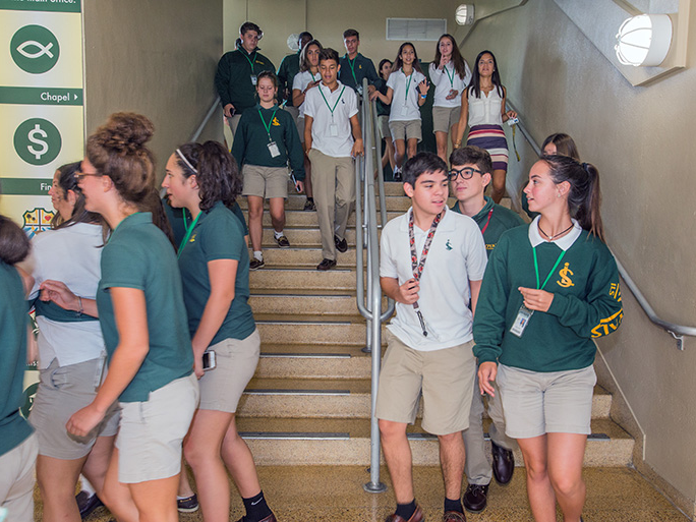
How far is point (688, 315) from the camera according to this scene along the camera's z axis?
299 cm

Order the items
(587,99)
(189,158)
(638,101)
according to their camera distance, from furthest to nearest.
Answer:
(587,99), (638,101), (189,158)

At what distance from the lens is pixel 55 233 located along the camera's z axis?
7.27 feet

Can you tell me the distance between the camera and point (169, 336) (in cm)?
184

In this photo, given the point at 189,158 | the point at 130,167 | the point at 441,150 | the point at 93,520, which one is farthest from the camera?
the point at 441,150

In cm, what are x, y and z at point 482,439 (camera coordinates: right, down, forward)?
(65, 86, 314)

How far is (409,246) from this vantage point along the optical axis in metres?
2.76

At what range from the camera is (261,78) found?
200 inches

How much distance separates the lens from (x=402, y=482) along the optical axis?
2741 millimetres

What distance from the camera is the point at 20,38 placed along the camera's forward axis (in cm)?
321

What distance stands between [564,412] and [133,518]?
150 centimetres

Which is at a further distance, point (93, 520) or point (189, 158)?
point (93, 520)

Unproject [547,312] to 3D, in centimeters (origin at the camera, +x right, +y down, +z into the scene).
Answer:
(71, 18, 229)

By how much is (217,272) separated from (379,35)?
27.2ft

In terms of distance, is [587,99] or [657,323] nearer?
[657,323]

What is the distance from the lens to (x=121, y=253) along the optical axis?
172 cm

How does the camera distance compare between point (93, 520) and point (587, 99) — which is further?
point (587, 99)

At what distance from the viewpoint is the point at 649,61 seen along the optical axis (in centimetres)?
308

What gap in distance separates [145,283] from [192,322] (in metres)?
0.67

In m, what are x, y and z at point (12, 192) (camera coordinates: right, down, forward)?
(-1.67, -0.34, 3.27)

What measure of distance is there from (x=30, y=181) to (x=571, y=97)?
11.8 ft

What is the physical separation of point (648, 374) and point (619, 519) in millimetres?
810

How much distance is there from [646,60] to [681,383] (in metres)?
1.54
